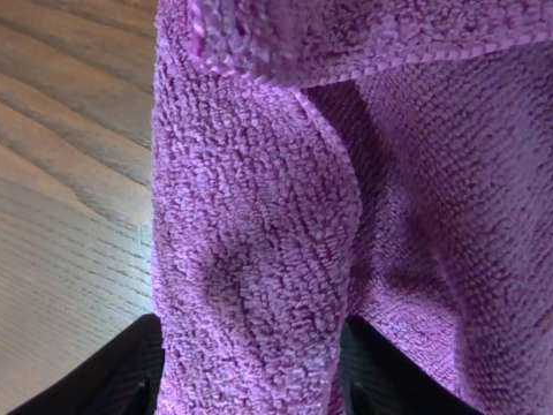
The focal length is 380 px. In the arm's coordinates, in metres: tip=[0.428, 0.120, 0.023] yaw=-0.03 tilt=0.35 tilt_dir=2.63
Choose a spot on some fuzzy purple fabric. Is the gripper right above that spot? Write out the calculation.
Fuzzy purple fabric: pixel (386, 144)
Spot straight below the gripper: (262, 316)
Error right in the image: about 0.029 m
Error up in the image: about 0.049 m
Image right, in the arm's axes = (cos(yaw), sin(yaw)) = (cos(-0.03), sin(-0.03)) = (1.000, -0.030)
Image up, in the arm's axes = (-sin(yaw), cos(yaw)) = (0.030, 1.000)
Move = error right * image right + error up * image up = 0.029 * (1.000, -0.030) + 0.049 * (0.030, 1.000) = (0.030, 0.048) m
Goal = tip + move = (0.428, 0.120) + (0.030, 0.048) = (0.458, 0.168) m
Length of the move = sqrt(0.030^2 + 0.048^2) = 0.057 m
Lined up (within 0.02 m)? 0.057 >= 0.02, so no
